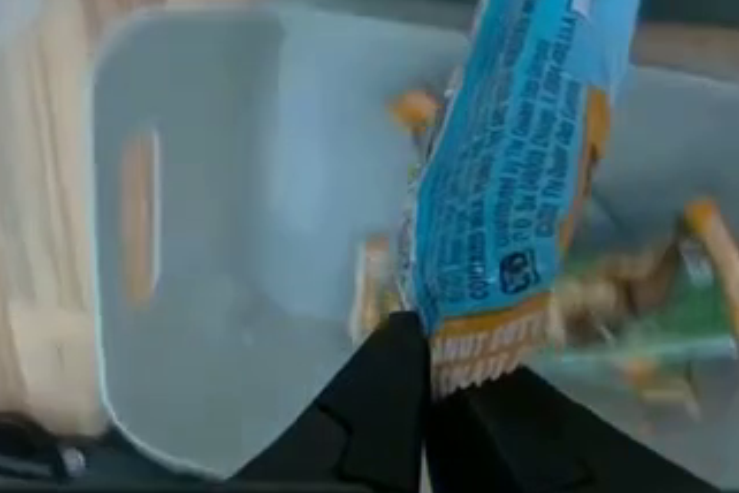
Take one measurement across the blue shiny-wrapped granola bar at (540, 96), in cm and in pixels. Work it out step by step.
Real span ≈ 1.9 cm
Endpoints: (464, 73), (609, 118)
Span in the image = sqrt((609 - 464)^2 + (118 - 73)^2) = 152 px
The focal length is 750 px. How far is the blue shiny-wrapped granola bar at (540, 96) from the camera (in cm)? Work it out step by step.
Depth = focal length * real span / span in the image = 750 * 1.9 / 152 = 9.4 cm
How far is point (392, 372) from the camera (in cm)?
8.3
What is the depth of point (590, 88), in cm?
9.2
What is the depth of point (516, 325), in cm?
8.9
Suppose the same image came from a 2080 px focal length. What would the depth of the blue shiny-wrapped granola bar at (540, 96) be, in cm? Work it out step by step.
Depth = focal length * real span / span in the image = 2080 * 1.9 / 152 = 26.0 cm
